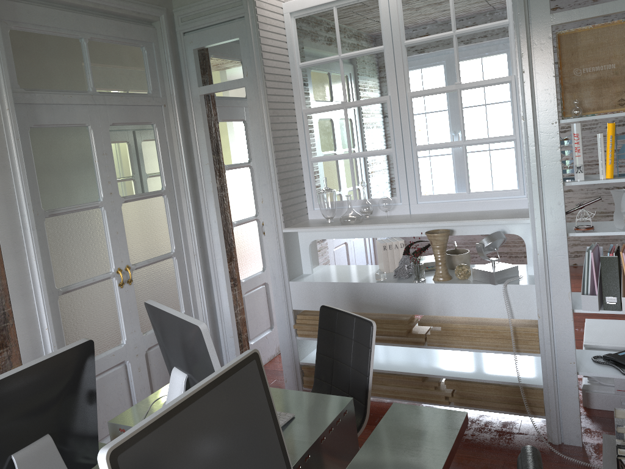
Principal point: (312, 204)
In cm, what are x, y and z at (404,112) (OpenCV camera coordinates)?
(57, -56, 331)

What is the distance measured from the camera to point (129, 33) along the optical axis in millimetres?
3310

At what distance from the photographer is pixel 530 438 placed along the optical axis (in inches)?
115

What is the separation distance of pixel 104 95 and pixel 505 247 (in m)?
5.01

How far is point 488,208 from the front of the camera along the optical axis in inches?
125

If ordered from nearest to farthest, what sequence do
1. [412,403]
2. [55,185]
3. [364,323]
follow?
[364,323], [55,185], [412,403]

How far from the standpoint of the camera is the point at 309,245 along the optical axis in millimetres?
3615

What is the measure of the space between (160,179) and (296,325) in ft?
4.23

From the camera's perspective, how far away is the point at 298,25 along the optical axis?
359 cm

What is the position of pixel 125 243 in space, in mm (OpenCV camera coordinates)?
(-1108, 235, 3201)

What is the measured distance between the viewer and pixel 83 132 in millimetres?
3008

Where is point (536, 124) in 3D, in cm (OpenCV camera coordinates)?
(110, -39, 267)

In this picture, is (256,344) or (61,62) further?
(256,344)

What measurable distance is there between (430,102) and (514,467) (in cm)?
203

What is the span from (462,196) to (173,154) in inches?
73.7

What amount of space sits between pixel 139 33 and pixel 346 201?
1.69 m

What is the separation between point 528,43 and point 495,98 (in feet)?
1.61

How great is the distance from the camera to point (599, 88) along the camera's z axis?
265 cm

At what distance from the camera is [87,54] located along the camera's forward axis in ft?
9.98

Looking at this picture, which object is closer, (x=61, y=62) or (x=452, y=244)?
(x=61, y=62)

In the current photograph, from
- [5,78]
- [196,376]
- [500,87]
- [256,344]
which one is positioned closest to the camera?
[196,376]

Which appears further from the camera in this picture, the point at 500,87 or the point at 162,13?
the point at 162,13

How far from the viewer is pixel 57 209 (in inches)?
111
